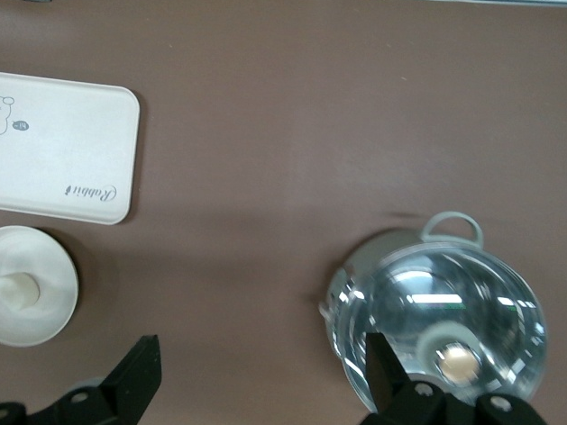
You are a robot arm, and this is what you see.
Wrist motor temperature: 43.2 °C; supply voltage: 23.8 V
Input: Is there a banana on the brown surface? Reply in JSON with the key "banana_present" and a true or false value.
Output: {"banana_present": false}
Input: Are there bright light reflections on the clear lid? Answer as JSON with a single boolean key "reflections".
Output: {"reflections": true}
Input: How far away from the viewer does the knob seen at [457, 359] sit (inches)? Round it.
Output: 14 inches
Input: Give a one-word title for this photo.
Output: Cookware
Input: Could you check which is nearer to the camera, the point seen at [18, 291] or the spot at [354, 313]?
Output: the spot at [354, 313]
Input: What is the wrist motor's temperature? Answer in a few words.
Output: 43.2 °C
